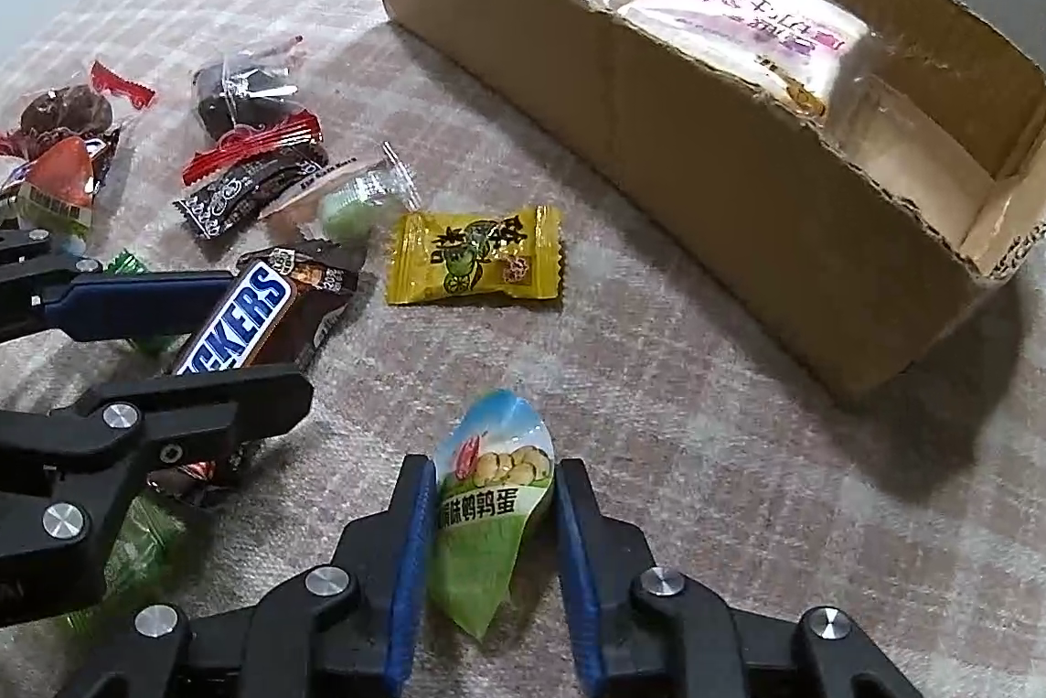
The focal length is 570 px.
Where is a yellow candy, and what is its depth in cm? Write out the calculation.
Position in the image: (473, 257)
Edges: (389, 255), (563, 255)
Apparent size = 563 − 389 = 174 px
Physical size ≈ 4.9 cm
Depth = focal length × physical size / apparent size = 570 × 4.9 / 174 = 16.1 cm
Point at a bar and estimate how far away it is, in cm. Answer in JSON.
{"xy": [245, 321], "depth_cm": 13.4}
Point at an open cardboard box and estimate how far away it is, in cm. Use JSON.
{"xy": [666, 138], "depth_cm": 12.9}
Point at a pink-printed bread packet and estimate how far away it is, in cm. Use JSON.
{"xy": [747, 19], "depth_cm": 15.3}
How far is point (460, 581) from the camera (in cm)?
10.0
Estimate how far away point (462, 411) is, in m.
0.14
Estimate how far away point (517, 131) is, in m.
0.19
